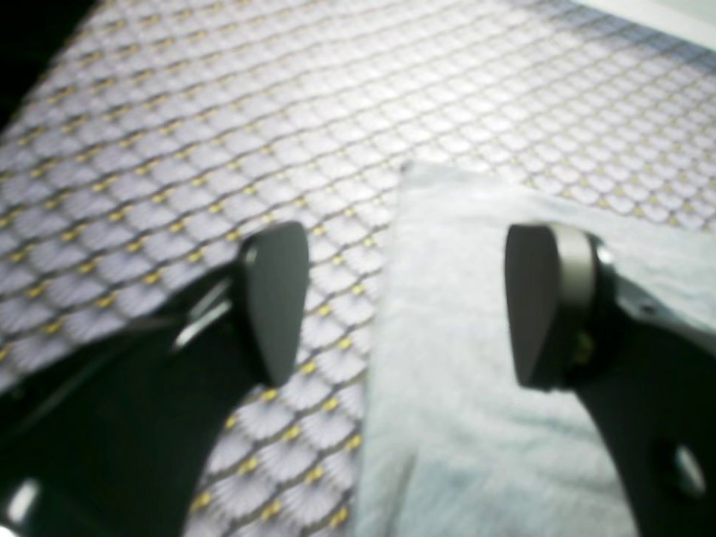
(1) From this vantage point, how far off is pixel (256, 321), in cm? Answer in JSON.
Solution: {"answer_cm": 8.7}
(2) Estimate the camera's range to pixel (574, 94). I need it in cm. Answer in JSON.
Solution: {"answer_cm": 42.8}
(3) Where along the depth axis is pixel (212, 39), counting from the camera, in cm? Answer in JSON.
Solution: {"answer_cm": 39.6}
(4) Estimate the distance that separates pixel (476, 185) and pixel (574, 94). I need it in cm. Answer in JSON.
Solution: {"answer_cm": 19.6}
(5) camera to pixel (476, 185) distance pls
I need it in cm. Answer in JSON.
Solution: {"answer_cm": 35.4}
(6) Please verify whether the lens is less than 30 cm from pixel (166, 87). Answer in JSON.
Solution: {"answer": false}
